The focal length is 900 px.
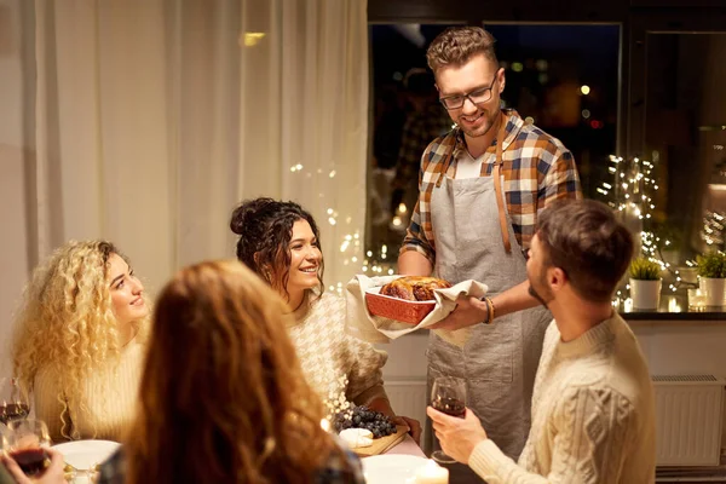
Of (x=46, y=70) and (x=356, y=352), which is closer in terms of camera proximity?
(x=356, y=352)

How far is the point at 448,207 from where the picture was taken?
290cm

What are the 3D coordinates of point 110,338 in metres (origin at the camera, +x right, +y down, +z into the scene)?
(-0.76, 0.29, 2.70)

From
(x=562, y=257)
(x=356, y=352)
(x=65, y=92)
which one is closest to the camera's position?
(x=562, y=257)

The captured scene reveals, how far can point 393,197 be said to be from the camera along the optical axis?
415 centimetres

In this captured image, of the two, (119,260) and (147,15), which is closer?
(119,260)

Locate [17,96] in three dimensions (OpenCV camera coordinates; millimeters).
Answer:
(-1409, -595, 3664)

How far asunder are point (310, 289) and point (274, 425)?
5.31 feet

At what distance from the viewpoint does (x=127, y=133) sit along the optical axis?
365 centimetres

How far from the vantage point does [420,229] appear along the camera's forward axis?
3.04 m

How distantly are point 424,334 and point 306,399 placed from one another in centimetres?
255

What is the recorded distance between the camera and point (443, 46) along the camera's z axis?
2.72 metres

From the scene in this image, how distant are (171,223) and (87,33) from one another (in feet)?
2.70

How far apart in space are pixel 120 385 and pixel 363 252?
135 centimetres

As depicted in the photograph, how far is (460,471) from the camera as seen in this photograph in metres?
2.60

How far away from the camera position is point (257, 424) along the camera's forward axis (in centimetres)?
124

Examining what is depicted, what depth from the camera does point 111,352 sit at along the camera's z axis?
2715mm

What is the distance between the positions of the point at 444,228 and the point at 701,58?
188 cm

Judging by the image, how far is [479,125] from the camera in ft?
9.05

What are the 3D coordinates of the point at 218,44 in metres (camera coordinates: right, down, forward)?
(-0.58, -0.80, 3.63)

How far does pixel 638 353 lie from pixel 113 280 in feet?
5.27

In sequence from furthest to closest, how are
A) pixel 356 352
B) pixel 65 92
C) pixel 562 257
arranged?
1. pixel 65 92
2. pixel 356 352
3. pixel 562 257
